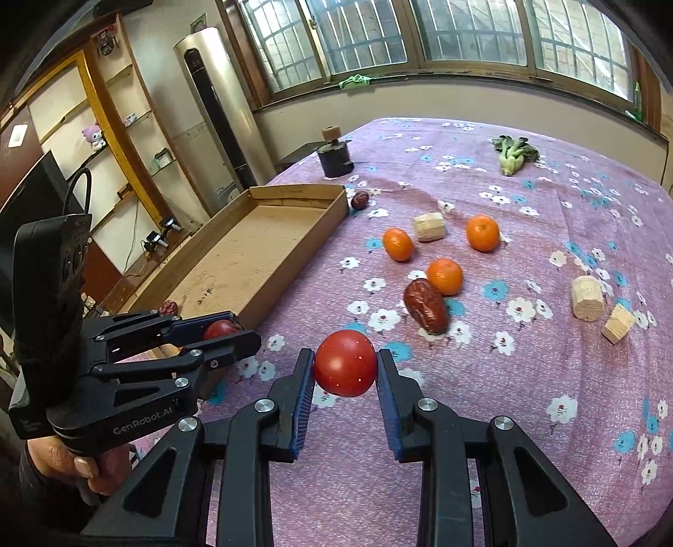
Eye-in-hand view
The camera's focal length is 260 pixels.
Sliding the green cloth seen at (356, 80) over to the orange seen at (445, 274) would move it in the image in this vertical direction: down.
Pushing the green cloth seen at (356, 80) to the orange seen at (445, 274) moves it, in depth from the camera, closer
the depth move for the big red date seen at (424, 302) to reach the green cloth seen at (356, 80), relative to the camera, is farther
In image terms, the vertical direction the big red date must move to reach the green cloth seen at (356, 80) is up.
